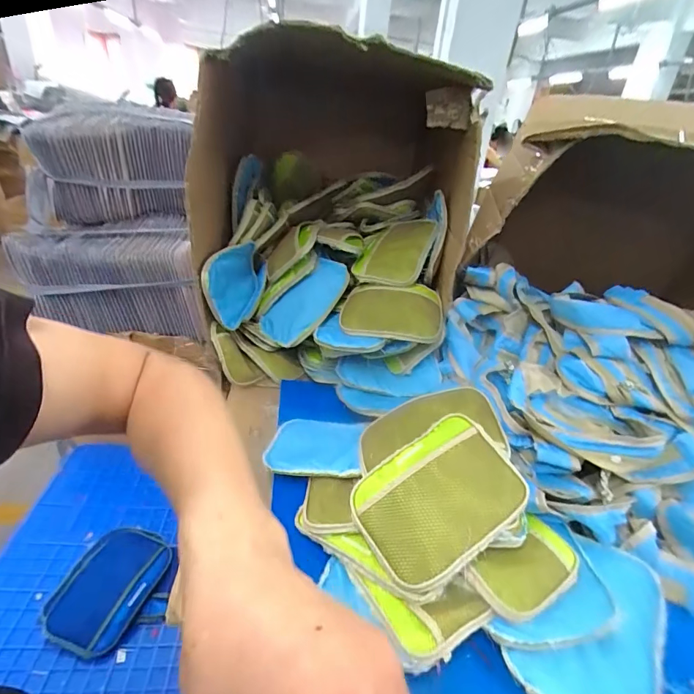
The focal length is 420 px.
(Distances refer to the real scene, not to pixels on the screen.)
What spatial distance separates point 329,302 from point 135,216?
0.617 m

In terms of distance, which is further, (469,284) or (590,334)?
(469,284)

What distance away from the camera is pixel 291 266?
0.804 m

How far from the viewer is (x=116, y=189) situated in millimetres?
1026

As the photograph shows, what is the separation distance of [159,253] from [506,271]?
72.1 cm

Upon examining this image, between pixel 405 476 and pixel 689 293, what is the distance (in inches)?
41.75

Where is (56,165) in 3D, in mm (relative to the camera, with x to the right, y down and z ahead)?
(-705, -442, 1018)

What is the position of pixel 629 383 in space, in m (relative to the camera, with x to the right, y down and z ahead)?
(0.404, 0.053, 0.600)

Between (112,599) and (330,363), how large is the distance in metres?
0.551

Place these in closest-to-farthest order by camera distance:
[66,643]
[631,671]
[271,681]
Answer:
[271,681]
[631,671]
[66,643]

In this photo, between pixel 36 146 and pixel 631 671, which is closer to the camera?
pixel 631 671

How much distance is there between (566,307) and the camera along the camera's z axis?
678 millimetres

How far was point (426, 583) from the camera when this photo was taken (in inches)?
16.91

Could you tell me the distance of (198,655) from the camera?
0.166m

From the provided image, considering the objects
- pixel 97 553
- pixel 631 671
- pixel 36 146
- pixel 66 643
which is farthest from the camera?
pixel 36 146

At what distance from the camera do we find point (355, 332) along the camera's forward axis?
75.3cm

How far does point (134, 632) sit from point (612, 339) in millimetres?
907

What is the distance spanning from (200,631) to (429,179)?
3.002 ft

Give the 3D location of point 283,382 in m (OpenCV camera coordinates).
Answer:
(-0.122, 0.069, 0.810)

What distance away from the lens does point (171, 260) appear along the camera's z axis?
916mm

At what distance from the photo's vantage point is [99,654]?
2.175 feet

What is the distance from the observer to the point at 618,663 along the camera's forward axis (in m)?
0.414

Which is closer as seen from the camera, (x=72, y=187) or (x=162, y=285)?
(x=162, y=285)
